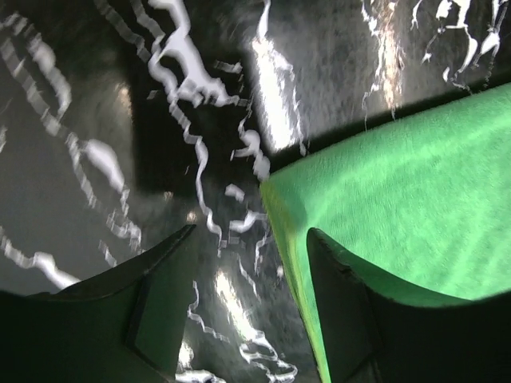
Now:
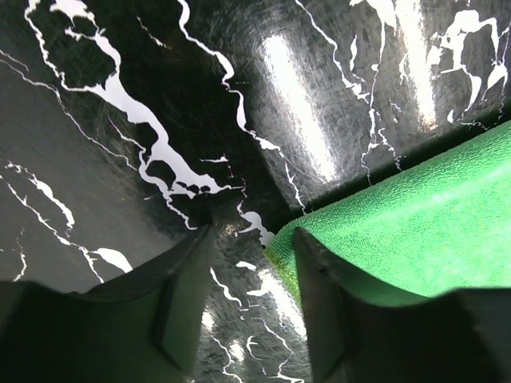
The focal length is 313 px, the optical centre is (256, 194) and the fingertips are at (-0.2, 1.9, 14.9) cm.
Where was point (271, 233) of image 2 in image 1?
[266, 160]
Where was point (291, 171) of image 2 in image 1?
[297, 97]
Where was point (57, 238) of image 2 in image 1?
[45, 121]
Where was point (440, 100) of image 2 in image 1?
[440, 56]
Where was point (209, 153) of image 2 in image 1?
[225, 56]
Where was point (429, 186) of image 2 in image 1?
[422, 135]
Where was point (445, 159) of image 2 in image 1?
[438, 113]
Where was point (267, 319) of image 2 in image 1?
[244, 260]
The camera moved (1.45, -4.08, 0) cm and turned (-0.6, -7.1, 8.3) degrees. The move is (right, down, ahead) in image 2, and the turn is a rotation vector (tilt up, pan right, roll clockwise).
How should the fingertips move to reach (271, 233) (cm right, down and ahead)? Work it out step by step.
In image 1: (266, 160)
Lens distortion: small
With the camera's turn undone = (266, 160) rotated by (0.6, 7.1, -8.3) degrees = (300, 152)
Parallax in y = 152 − 233 = -81 px
Pixels from centre = 152 − 194 = -42 px
Depth = (focal length × move down − pixels from centre × move ahead) ÷ parallax = (313 × (-4.08) − (-42) × 0) ÷ (-81) = (-1277.04 − 0) ÷ (-81) = -1277.04 ÷ (-81) = 15.8 cm
Right of the camera = (x − centre x) × depth ÷ focal length = (271 − 256) × 15.8 ÷ 313 = 0.8 cm
Down from the camera = (y − centre y) × depth ÷ focal length = (233 − 194) × 15.8 ÷ 313 = 2.0 cm
From the fingertips = (right, down, depth) − fingertips = (0.8, 2.0, 15.8) − (-0.2, 1.9, 14.9) = (1.0, 0.1, 0.9) cm
Between the fingers? maybe
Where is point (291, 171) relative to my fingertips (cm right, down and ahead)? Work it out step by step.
In image 1: (297, 97)
Lens distortion: small
With the camera's turn undone = (297, 97) rotated by (0.6, 7.1, -8.3) degrees = (322, 83)
Parallax in y = 83 − 171 = -88 px
Pixels from centre = 83 − 194 = -111 px
Depth = (focal length × move down − pixels from centre × move ahead) ÷ parallax = (313 × (-4.08) − (-111) × 0) ÷ (-88) = (-1277.04 − 0) ÷ (-88) = -1277.04 ÷ (-88) = 14.5 cm
Right of the camera = (x − centre x) × depth ÷ focal length = (291 − 256) × 14.5 ÷ 313 = 1.6 cm
Down from the camera = (y − centre y) × depth ÷ focal length = (171 − 194) × 14.5 ÷ 313 = -1.1 cm
From the fingertips = (right, down, depth) − fingertips = (1.6, -1.1, 14.5) − (-0.2, 1.9, 14.9) = (1.8, -3.0, -0.4) cm
Between the fingers? no
